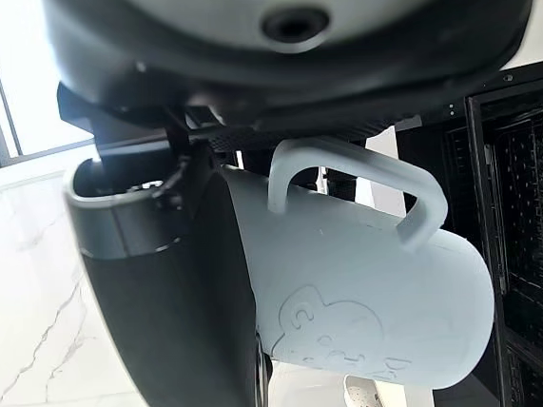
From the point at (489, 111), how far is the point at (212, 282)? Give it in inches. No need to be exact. 18 inches
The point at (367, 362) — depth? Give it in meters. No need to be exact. 0.10 meters
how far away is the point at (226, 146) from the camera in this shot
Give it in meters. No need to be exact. 0.09 meters
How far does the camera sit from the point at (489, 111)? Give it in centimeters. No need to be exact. 38 centimeters
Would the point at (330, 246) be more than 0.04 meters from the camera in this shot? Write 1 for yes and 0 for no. 1
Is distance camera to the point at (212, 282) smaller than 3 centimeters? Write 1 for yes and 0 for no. 0
